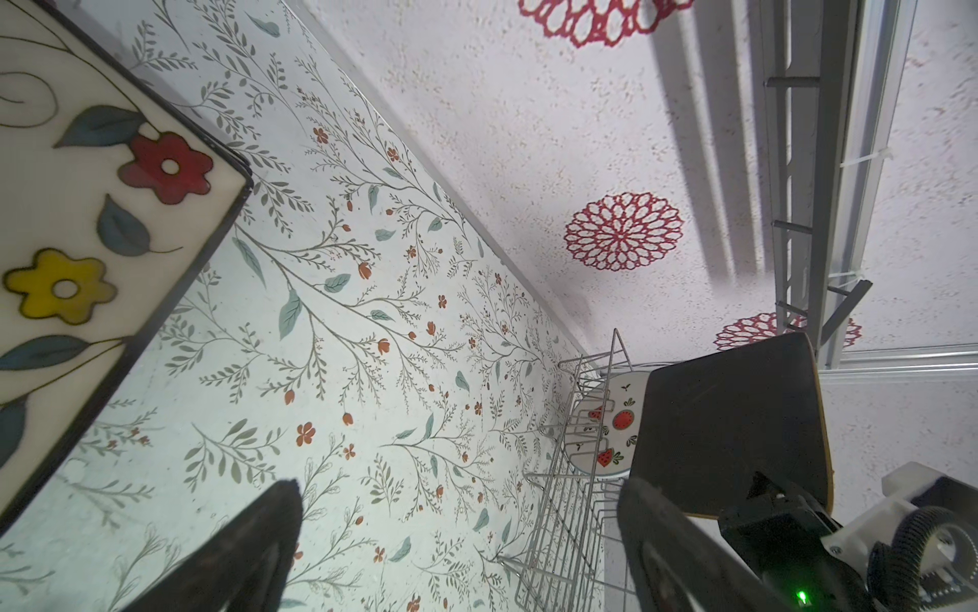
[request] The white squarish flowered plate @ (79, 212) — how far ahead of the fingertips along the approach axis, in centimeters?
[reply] 11.5 cm
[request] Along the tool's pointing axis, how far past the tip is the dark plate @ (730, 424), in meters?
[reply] 0.217 m
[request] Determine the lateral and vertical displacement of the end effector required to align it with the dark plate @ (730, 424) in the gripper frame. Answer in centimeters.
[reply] Right 30.2 cm, then down 19.3 cm
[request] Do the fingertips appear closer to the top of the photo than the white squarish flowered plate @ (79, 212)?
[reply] No
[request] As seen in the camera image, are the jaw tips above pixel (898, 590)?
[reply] Yes
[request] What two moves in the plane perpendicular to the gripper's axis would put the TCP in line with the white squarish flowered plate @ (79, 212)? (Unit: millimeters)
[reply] Left 190 mm, then up 49 mm
